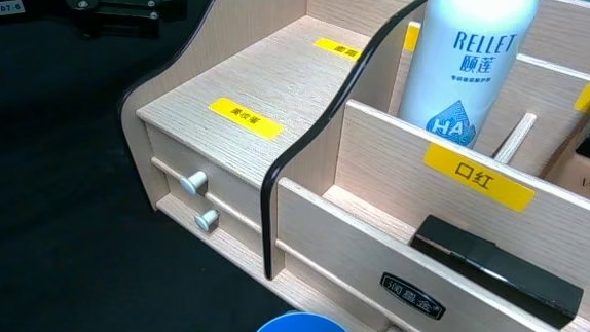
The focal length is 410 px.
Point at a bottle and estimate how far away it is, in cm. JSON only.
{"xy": [478, 19], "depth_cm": 15.9}
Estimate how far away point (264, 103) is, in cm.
24.8
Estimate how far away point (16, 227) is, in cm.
29.3
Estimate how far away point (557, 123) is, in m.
0.205
